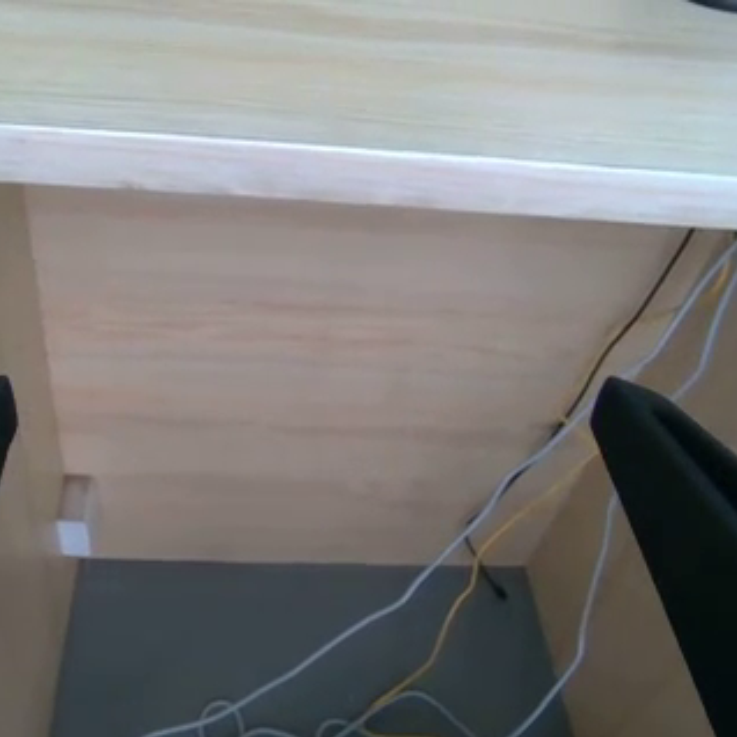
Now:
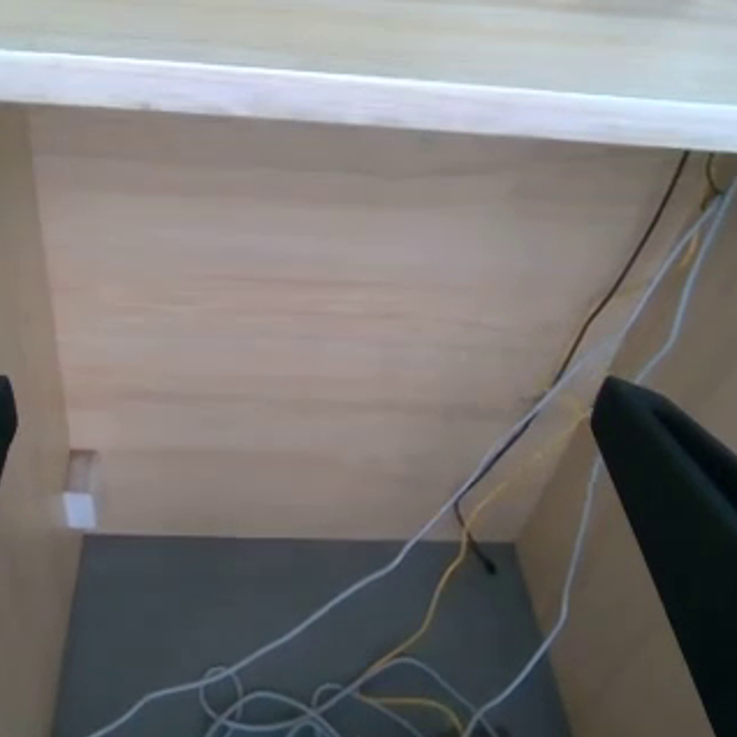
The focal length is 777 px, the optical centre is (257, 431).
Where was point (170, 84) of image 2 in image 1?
[156, 162]
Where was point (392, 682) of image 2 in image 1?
[399, 718]
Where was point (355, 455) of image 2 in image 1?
[362, 482]
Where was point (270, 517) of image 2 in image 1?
[272, 544]
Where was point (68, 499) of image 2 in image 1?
[61, 527]
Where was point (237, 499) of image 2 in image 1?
[239, 525]
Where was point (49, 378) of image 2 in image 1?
[42, 408]
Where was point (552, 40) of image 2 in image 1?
[607, 90]
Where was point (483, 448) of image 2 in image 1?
[495, 475]
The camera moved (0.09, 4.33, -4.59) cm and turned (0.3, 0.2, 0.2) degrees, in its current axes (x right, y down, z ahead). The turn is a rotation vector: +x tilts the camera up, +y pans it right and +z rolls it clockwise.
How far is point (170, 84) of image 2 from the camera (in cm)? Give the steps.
In image 1: (156, 162)
Lens distortion: small
Without the rotation = (156, 162) rotated by (-0.3, -0.2, -0.2) degrees = (152, 167)
Disparity in y = 167 - 84 = 83 px
Pixels from centre = 167 - 431 = -264 px
Depth = (focal length * move down - pixels from centre * move ahead) / disparity = (777 * 4.33 - (-264) * (-4.59)) / 83 = (3364.41 - 1211.76) / 83 = 2152.65 / 83 = 25.9 cm
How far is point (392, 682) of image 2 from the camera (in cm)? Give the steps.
In image 1: (399, 718)
Lens distortion: small
Without the rotation = (399, 718) rotated by (-0.3, -0.2, -0.2) degrees = (397, 722)
Disparity in y = 722 - 682 = 40 px
Pixels from centre = 722 - 431 = 291 px
Depth = (focal length * move down - pixels from centre * move ahead) / disparity = (777 * 4.33 - 291 * (-4.59)) / 40 = (3364.41 - (-1335.69)) / 40 = 4700.1 / 40 = 117.5 cm
